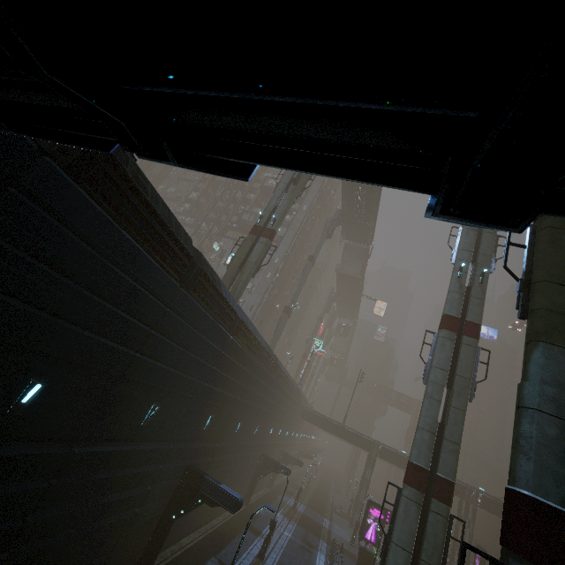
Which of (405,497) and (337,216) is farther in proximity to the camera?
(337,216)

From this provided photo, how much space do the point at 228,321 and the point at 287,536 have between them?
2478cm

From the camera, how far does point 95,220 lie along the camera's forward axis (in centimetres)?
722

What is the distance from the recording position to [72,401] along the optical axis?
8398 millimetres

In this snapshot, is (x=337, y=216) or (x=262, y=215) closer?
(x=262, y=215)

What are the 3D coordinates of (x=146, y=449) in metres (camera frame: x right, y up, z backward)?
(-5.78, -7.09, -11.98)

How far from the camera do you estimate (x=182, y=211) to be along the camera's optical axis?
183ft

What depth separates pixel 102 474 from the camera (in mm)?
10211

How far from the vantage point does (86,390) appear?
8.70 metres

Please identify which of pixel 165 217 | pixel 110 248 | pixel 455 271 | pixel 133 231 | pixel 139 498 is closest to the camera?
pixel 110 248

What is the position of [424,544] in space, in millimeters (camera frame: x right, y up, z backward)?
(6669, -12320, -13297)

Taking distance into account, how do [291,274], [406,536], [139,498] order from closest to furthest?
[139,498]
[406,536]
[291,274]

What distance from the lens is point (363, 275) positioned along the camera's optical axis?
56625 millimetres

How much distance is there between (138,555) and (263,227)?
862 inches

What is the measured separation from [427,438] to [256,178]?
2073 inches

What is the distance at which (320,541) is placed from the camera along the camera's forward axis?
29.9 metres

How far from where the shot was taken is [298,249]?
54.1m

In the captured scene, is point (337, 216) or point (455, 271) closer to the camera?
point (455, 271)

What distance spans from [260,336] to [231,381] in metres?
5.78

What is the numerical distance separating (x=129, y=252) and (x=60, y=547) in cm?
1009

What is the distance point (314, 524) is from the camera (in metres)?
34.1

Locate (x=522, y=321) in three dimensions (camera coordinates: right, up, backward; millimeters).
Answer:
(50588, -8292, -59625)

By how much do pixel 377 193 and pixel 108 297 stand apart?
40649mm
